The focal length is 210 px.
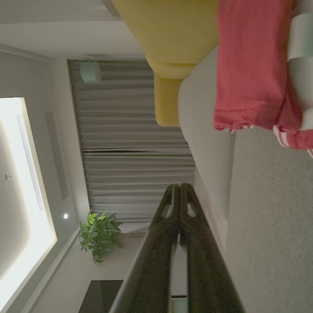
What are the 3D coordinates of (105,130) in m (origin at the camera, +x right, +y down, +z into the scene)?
(-0.873, -0.449, 3.856)

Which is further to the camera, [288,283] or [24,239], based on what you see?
[24,239]

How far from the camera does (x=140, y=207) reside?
421.2cm

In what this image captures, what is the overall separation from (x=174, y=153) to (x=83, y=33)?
2347mm

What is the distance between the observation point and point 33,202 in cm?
291.1

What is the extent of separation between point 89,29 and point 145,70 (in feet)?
5.771

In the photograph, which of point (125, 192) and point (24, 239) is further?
point (125, 192)

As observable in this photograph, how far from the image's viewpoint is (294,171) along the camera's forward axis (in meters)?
0.183

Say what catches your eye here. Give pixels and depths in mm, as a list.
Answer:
- garment (251, 65): 172 mm

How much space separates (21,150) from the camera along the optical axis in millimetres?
2716

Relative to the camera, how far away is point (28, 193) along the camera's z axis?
2.824 metres

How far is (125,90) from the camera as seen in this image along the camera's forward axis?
12.016ft

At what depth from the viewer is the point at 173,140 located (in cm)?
382.2

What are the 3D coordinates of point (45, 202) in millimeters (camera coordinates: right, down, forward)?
(-1542, 645, 3088)

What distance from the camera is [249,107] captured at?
177 millimetres

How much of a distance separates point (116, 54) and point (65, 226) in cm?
287.6

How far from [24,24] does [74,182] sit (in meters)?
2.722

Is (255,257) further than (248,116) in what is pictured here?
Yes
